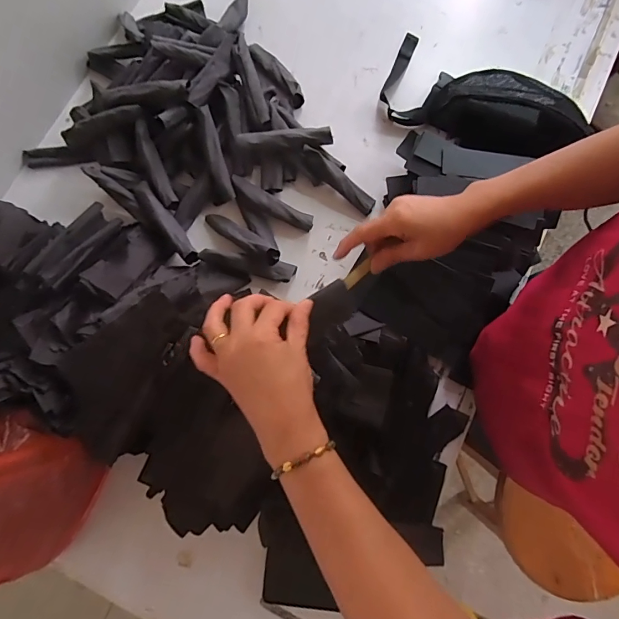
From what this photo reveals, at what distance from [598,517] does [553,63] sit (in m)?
0.808

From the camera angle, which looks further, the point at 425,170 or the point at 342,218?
the point at 342,218

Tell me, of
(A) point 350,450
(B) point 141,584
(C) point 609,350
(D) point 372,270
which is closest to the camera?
(C) point 609,350

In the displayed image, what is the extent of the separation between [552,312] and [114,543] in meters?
0.673

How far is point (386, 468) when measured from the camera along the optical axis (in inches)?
21.22

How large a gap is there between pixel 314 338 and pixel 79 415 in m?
0.318

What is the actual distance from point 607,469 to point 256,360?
26.3 cm

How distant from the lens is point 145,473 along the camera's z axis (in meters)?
0.609

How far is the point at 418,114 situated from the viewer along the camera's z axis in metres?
0.672

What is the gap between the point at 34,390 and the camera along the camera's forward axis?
598 mm

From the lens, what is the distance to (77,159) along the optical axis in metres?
0.766

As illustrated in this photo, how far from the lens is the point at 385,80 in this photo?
0.707 meters

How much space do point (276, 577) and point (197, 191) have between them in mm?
589

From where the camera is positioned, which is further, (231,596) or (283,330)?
(231,596)

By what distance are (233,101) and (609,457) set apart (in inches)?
26.99

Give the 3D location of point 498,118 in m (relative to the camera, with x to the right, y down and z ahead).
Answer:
(0.320, -0.323, 0.633)

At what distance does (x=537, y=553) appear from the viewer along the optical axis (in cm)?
77.6

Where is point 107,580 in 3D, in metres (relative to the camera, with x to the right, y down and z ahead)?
(-0.273, 0.369, 0.668)

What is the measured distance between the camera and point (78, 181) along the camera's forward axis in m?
0.766

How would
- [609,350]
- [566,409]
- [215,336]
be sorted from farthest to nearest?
[215,336], [566,409], [609,350]

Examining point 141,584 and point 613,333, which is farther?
point 141,584

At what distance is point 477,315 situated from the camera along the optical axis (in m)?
0.623

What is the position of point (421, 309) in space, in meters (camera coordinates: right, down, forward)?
(0.179, -0.004, 0.640)
